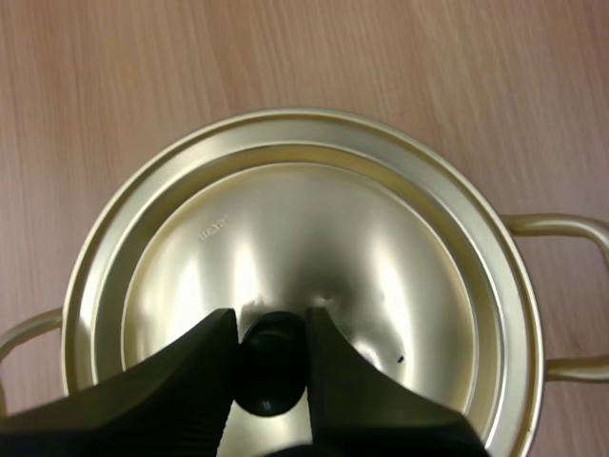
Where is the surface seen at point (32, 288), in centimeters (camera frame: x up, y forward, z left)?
(-3.8, 22.6, 17.2)

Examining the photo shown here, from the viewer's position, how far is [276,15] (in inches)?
8.59

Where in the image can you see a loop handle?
[568, 231]

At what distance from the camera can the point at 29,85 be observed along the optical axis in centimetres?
23.4

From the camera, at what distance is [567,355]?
0.183 metres

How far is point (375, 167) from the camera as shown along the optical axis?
0.133 meters

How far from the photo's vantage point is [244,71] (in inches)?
8.62

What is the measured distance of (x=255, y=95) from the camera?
21.9 centimetres

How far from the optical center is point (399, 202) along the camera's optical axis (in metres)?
0.138

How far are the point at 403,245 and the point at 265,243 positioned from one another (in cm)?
5.3

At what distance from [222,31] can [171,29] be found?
3.2 centimetres

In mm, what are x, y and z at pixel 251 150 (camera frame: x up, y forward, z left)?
(28, 137, 22)

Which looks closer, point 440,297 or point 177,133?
point 440,297

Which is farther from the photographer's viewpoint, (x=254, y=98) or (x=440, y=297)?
(x=254, y=98)

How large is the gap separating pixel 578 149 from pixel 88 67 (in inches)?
11.37

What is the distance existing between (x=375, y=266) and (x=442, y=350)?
40mm

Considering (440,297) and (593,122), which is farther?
(593,122)

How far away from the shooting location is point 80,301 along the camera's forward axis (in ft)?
0.454
